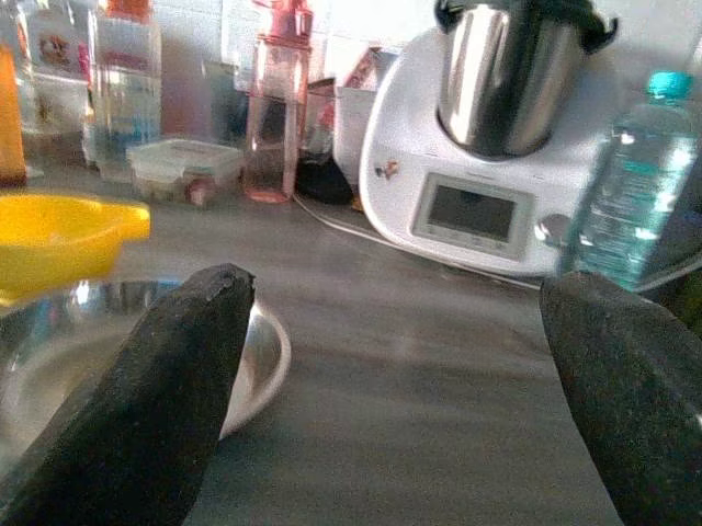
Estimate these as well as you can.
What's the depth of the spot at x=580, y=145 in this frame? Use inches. 20.9
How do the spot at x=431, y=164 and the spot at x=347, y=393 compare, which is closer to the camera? spot at x=347, y=393
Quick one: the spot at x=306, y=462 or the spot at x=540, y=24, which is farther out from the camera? spot at x=540, y=24
